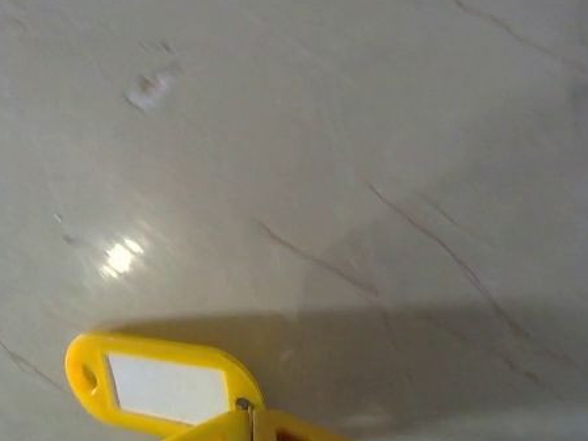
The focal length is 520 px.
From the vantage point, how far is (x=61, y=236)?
0.105 metres

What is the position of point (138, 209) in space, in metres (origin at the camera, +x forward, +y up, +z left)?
(0.101, 0.002, 0.031)

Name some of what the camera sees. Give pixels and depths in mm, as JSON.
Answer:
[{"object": "yellow key tag", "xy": [158, 383], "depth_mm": 107}]

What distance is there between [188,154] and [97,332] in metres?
0.045

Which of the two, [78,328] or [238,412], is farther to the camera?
[78,328]

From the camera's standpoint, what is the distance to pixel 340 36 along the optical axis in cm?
8.9

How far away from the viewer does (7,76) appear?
0.323 feet

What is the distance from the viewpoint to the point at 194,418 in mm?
108

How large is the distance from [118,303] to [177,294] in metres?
0.014

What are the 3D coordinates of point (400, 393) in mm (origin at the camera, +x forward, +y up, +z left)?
(102, -34, -21)

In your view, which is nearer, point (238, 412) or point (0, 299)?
point (238, 412)

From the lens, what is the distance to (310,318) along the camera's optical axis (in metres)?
0.101

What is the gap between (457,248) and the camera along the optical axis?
9.5 centimetres

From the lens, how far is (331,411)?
0.106 m

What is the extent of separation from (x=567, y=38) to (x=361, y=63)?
0.102 ft

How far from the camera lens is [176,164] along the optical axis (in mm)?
98

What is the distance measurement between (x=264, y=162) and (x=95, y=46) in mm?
38
